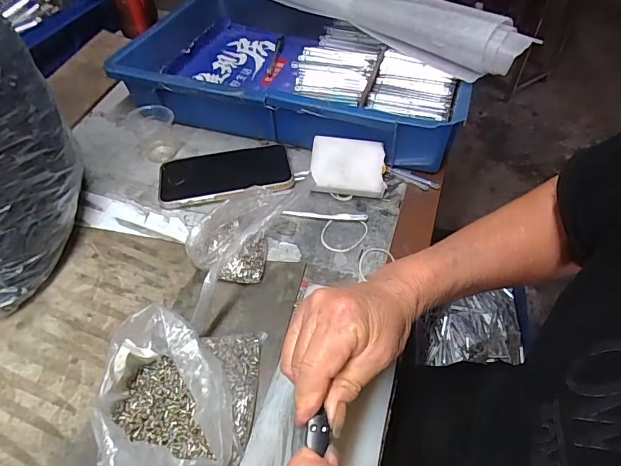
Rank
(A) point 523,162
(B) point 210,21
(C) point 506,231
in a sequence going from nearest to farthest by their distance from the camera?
(C) point 506,231, (B) point 210,21, (A) point 523,162

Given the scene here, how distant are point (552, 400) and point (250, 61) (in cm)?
60.5

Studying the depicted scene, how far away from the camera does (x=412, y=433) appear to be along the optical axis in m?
0.40

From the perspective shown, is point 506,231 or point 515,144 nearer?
point 506,231

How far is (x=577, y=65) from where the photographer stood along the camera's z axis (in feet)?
5.07

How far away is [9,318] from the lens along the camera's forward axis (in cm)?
40.3

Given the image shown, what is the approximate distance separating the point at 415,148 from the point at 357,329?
287 mm

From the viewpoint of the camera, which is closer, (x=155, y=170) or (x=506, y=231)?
(x=506, y=231)

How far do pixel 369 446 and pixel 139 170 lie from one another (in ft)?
1.29

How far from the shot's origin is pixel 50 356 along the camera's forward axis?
0.38 metres

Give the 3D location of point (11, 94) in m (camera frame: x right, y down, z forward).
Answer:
(-0.221, -0.104, 0.350)

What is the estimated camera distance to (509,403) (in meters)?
0.28

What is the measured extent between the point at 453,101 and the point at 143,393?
1.384 feet

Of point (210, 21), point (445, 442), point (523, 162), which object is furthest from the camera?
point (523, 162)

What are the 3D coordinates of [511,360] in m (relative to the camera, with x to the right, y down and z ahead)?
(0.461, 0.290, 0.948)

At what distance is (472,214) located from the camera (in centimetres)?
135.9

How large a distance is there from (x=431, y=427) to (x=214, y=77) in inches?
21.12

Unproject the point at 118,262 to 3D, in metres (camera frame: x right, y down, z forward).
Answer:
(-0.183, 0.029, 0.440)

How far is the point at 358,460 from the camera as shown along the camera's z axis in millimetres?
314

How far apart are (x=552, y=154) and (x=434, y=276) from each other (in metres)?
1.36

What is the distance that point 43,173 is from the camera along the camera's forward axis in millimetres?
388

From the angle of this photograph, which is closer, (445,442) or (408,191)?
(445,442)

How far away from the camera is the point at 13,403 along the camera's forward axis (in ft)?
1.17
